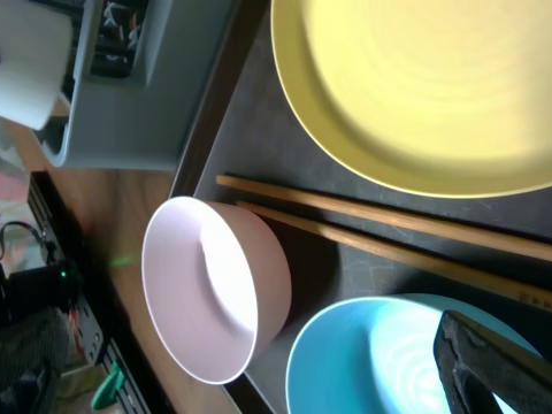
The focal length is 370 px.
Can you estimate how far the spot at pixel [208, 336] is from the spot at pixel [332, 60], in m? 0.201 m
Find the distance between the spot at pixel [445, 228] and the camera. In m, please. 0.175 m
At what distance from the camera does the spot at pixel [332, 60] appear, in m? 0.203 m
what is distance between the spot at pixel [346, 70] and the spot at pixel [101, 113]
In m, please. 0.149 m
